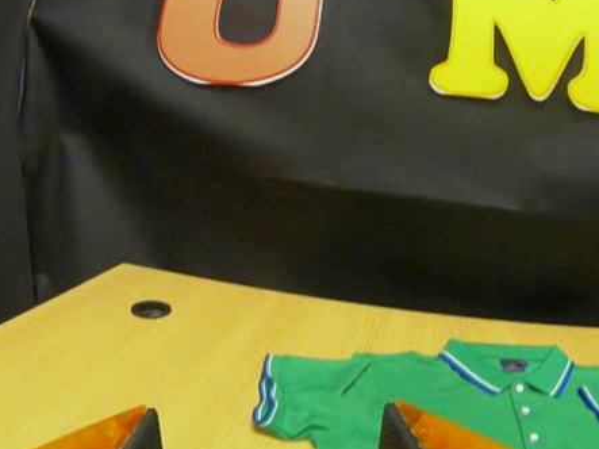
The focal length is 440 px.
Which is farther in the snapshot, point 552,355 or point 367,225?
point 367,225

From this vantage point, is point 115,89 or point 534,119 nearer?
point 534,119

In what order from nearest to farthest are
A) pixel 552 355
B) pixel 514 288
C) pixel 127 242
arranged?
pixel 552 355 → pixel 514 288 → pixel 127 242

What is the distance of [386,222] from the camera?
0.555m

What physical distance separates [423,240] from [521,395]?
26.4 centimetres

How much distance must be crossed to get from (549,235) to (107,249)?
2.265 ft

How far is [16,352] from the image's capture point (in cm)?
37.2

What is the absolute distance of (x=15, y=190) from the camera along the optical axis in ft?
2.379

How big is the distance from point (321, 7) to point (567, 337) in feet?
1.918

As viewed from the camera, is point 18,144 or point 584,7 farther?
point 18,144

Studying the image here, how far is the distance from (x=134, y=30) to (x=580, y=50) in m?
0.647

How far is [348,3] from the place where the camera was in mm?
506

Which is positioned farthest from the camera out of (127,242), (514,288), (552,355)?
(127,242)

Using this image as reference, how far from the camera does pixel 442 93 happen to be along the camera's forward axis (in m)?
0.499

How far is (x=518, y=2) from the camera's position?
43.9 centimetres

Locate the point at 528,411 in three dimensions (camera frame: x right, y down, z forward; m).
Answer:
(0.206, 0.188, 0.316)

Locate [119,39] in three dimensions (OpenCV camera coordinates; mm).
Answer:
(-288, -340, 599)

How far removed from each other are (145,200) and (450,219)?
0.456 meters

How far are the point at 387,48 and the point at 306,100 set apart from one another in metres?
0.133

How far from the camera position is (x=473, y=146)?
502 mm

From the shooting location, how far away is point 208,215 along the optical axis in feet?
2.059

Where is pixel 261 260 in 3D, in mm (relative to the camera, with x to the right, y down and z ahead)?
(-55, 59, 621)

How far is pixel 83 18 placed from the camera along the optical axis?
1.986ft
